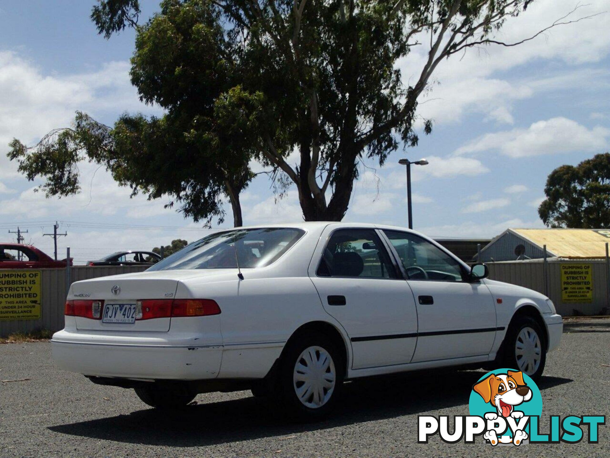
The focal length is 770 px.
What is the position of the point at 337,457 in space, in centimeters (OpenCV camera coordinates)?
(20, 140, 474)

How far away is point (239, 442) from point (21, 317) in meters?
11.8

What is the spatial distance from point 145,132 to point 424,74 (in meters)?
9.00

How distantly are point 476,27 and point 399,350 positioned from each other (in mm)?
20296

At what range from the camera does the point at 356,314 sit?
20.1 ft

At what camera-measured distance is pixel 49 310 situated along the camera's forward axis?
16.0 metres

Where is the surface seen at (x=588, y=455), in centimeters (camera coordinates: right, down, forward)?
(175, 140, 478)

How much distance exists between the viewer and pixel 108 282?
586cm

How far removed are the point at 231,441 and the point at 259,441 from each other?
0.20 m

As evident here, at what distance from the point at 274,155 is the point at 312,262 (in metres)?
16.5

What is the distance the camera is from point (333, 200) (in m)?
22.9

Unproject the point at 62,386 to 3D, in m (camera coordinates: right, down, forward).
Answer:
(-2.60, 1.69, 8.29)

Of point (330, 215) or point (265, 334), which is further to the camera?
point (330, 215)

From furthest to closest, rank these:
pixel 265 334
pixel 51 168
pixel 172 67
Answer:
pixel 51 168
pixel 172 67
pixel 265 334

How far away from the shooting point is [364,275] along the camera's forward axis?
651 cm

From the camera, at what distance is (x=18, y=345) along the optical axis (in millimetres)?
14196

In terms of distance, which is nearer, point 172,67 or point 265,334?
point 265,334

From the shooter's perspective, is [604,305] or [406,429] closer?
[406,429]

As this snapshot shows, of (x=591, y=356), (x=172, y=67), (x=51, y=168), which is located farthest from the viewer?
(x=51, y=168)

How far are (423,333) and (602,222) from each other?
5832cm

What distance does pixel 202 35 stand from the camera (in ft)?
69.2

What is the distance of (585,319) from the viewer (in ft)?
67.7

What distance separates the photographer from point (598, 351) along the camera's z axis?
10.8m
